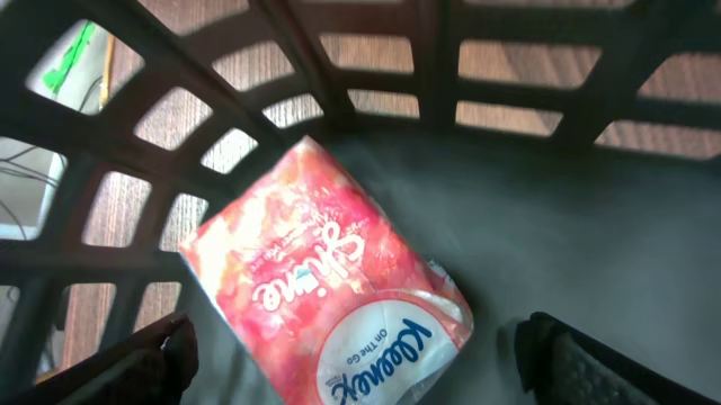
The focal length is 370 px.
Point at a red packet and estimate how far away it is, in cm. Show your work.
Pixel: (346, 314)
Opposite edges: (255, 359), (398, 236)
Size in the image = sqrt((398 - 255)^2 + (359 - 236)^2) = 189 px
Actual size: about 5.2 cm
Depth = focal length * actual size / size in the image = 370 * 5.2 / 189 = 10.2 cm
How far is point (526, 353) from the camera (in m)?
0.098
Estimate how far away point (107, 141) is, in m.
0.091
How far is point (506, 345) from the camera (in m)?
0.111
